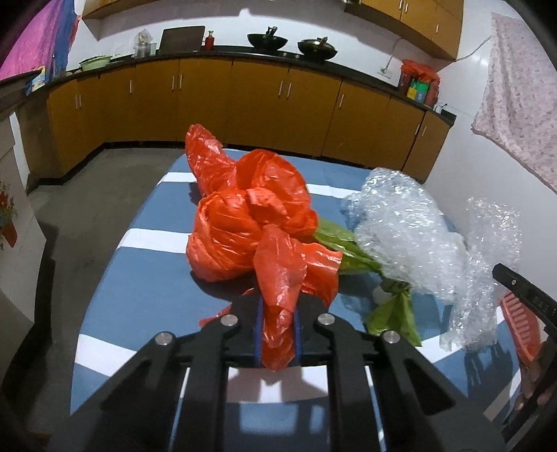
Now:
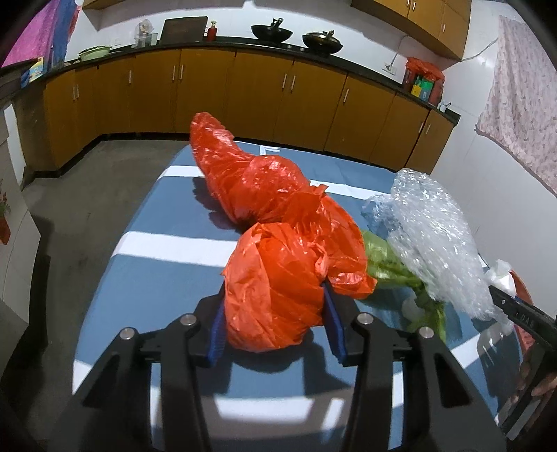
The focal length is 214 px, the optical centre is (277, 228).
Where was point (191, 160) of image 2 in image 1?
[187, 166]
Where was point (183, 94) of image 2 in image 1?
[183, 103]
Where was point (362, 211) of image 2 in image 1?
[341, 209]
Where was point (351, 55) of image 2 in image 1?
[346, 60]
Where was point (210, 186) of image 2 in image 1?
[200, 187]
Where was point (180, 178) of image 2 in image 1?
[177, 183]
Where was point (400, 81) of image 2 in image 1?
[396, 84]
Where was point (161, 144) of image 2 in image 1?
[162, 152]
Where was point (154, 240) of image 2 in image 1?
[154, 234]
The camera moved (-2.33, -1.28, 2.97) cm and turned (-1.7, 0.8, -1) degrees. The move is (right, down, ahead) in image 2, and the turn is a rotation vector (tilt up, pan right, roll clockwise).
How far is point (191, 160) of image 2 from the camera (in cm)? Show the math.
In image 1: (187, 166)
Lens distortion: too large to triangulate
Estimated depth ≈ 28.6 cm
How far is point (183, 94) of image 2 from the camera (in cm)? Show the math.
In image 1: (183, 103)
Lens distortion: too large to triangulate
Estimated depth ≈ 115.4 cm
